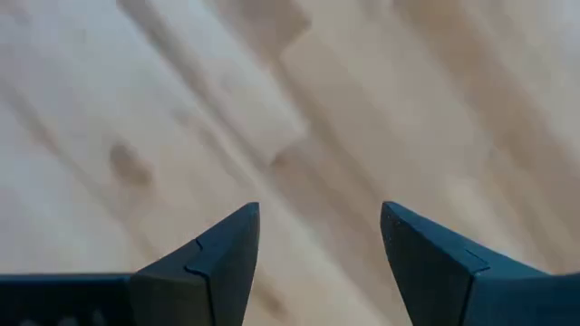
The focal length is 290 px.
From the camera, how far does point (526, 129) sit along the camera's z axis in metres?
0.194

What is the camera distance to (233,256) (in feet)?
0.244

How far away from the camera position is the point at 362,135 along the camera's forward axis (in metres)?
0.194

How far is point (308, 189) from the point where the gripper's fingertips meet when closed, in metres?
0.088

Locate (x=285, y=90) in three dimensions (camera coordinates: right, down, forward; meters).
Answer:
(-0.006, -0.048, 0.192)

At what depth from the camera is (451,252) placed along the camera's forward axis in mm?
68

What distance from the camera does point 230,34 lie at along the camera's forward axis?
7.48 inches

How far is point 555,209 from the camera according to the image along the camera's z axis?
197 millimetres

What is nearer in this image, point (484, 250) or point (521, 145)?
point (484, 250)

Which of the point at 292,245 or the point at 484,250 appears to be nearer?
the point at 484,250

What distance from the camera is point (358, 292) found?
20.1cm

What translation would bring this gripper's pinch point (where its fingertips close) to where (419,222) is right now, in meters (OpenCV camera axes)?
(0.026, -0.001, -0.022)

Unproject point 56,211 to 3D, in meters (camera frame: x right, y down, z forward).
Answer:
(-0.162, 0.032, 0.198)

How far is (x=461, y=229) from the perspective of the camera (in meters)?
0.198

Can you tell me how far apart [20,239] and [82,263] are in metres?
0.045

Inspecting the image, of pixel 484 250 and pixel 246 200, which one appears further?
pixel 246 200

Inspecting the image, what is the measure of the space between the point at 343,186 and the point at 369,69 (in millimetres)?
79

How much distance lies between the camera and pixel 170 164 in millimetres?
196

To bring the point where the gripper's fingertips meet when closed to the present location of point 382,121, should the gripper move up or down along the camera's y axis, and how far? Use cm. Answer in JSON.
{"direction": "up", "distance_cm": 4.6}

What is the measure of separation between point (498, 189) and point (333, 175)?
112mm

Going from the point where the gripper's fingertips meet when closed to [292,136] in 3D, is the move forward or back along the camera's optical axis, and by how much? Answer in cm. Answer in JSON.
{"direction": "forward", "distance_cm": 8.5}

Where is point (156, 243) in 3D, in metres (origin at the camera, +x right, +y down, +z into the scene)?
(-0.095, 0.054, 0.199)

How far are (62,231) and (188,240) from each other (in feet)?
0.284

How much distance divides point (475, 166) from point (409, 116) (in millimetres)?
56

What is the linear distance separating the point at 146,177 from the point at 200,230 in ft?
0.167
